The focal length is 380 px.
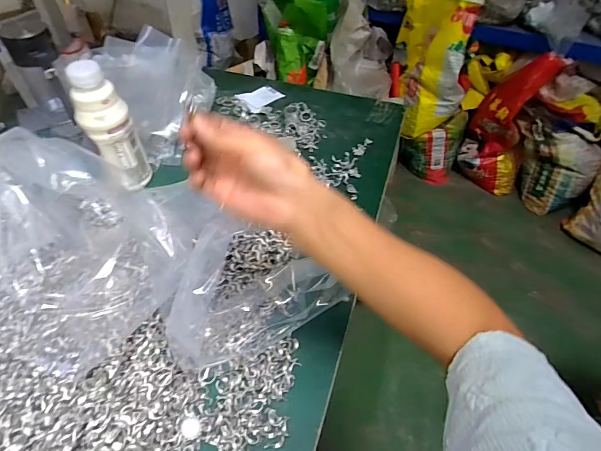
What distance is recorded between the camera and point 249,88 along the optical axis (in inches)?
31.88

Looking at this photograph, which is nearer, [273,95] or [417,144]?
[273,95]

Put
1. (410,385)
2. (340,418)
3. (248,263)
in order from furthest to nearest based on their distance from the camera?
(340,418)
(410,385)
(248,263)

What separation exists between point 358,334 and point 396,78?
3.499 ft

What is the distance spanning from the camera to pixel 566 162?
4.900 feet

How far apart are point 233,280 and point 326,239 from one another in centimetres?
22.5

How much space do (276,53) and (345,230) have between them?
1.505 m

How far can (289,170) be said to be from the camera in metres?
0.276

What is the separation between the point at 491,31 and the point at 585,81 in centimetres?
40.7

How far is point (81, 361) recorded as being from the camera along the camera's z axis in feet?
1.291

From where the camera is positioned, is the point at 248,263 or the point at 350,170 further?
the point at 350,170

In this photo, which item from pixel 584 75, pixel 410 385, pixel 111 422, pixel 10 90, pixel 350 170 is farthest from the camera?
pixel 584 75

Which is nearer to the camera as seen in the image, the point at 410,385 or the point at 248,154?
the point at 248,154

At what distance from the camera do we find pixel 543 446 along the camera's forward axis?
0.672 feet

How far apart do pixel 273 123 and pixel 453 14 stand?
0.971 meters

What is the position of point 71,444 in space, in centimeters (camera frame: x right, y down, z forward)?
(-21.2, 20.2, 34.8)

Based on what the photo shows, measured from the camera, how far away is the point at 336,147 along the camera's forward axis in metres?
0.684

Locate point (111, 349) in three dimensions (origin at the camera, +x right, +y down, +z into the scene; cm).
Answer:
(-19.9, 13.1, 39.6)

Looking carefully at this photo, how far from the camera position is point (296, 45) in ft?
5.086

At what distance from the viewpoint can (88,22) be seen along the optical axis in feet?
6.713

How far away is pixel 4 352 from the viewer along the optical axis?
383 mm

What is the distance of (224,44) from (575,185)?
179.6cm

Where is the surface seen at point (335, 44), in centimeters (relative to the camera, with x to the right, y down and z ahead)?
(13.5, -70.3, 146.4)
